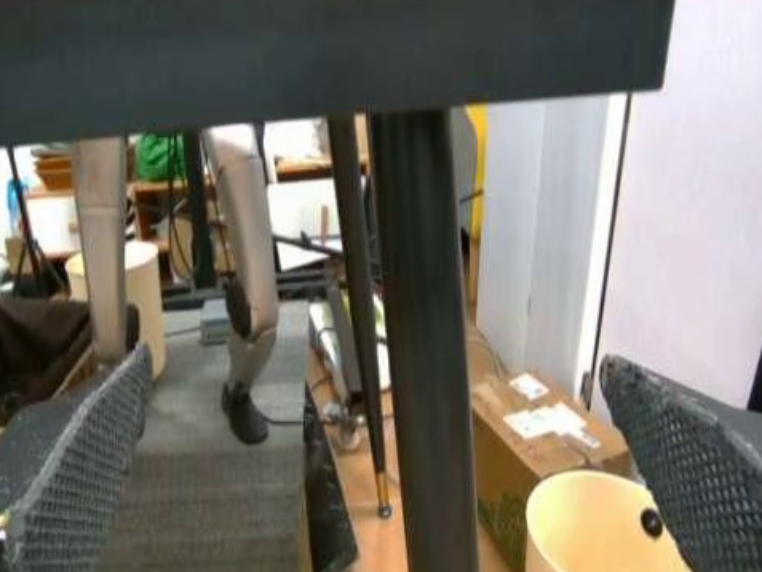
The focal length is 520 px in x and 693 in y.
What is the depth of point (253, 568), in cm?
97.2
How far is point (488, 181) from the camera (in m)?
1.656
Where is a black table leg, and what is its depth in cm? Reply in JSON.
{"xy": [411, 152], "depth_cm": 26.2}
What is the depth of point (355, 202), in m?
0.877
